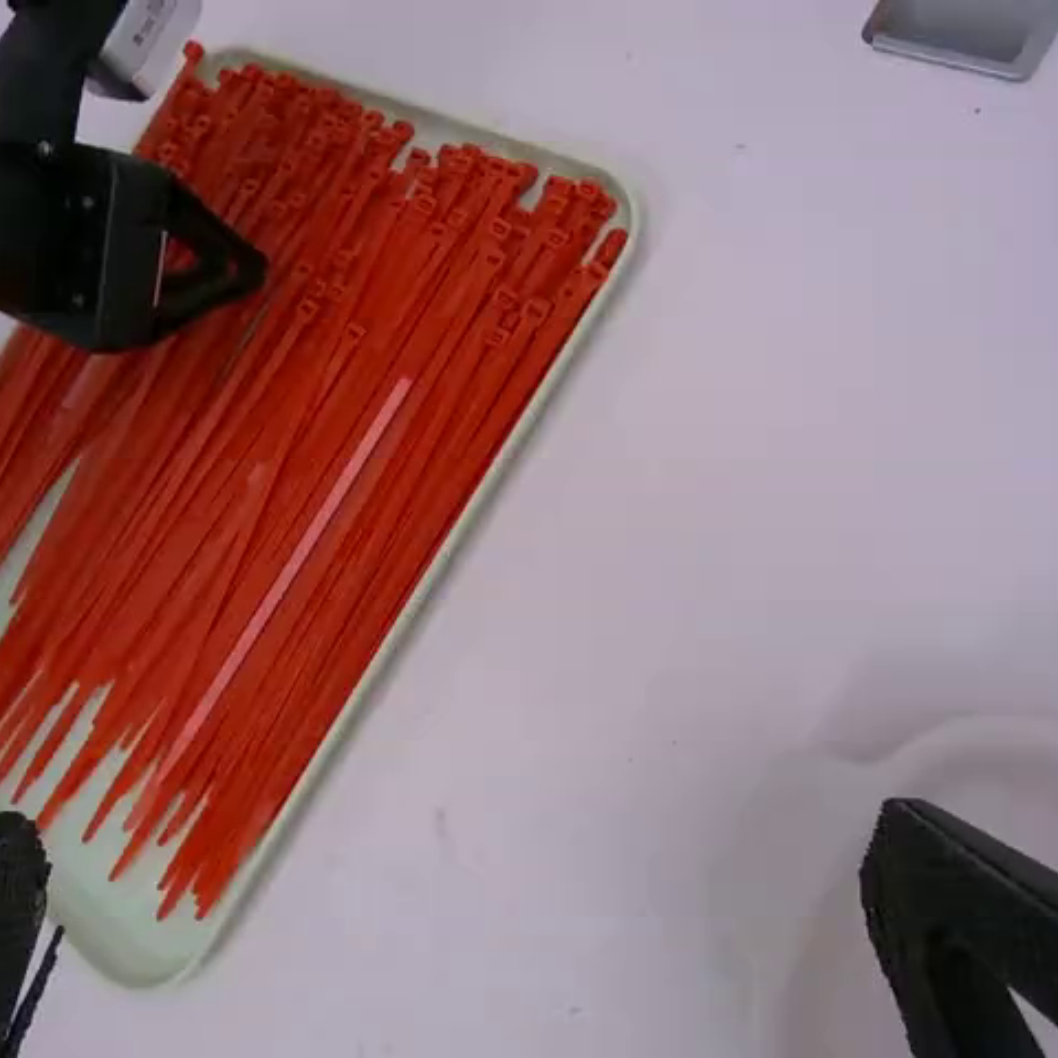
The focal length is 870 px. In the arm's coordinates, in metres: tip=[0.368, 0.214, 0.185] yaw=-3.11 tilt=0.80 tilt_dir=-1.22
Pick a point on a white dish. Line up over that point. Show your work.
White dish: pixel (1001, 752)
Spot straight below the gripper: (657, 817)
Offset right in the image: about 0.099 m
Offset up in the image: about 0.017 m
Image right, in the arm's axes = (cos(yaw), sin(yaw)) = (cos(-3.11), sin(-3.11)) = (-1.000, -0.032)
Image up, in the arm's axes = (-sin(yaw), cos(yaw)) = (0.032, -1.000)
Move = offset right * image right + offset up * image up = 0.099 * (-1.000, -0.032) + 0.017 * (0.032, -1.000) = (-0.098, -0.020) m
New position = tip + move = (0.368, 0.214) + (-0.098, -0.020) = (0.270, 0.194) m
Length of the move = sqrt((-0.098)^2 + (-0.020)^2) = 0.100 m
Lined up to begin with (within 0.02 m)? 0.100 >= 0.02, so no
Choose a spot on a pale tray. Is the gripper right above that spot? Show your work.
Pale tray: pixel (144, 937)
Spot straight below the gripper: (657, 817)
Offset right in the image: about -0.201 m
Offset up in the image: about -0.045 m
Image right, in the arm's axes = (cos(yaw), sin(yaw)) = (cos(-3.11), sin(-3.11)) = (-1.000, -0.032)
Image up, in the arm's axes = (-sin(yaw), cos(yaw)) = (0.032, -1.000)
Move = offset right * image right + offset up * image up = -0.201 * (-1.000, -0.032) + (-0.045) * (0.032, -1.000) = (0.200, 0.051) m
New position = tip + move = (0.368, 0.214) + (0.200, 0.051) = (0.568, 0.265) m
Length of the move = sqrt(0.200^2 + 0.051^2) = 0.206 m
Lined up (within 0.02 m)? 0.206 >= 0.02, so no
